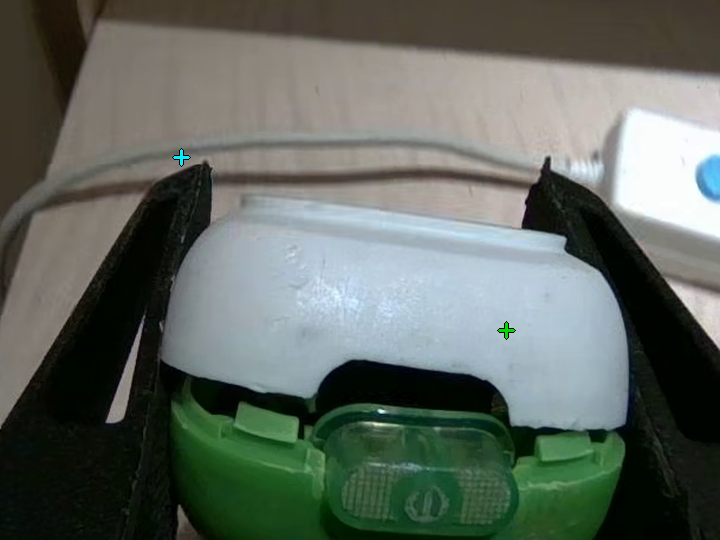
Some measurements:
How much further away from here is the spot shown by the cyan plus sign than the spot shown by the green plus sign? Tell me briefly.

By about 8.0 in.

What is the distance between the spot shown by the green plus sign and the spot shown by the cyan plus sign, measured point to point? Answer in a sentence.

It comes to 8.8 in.

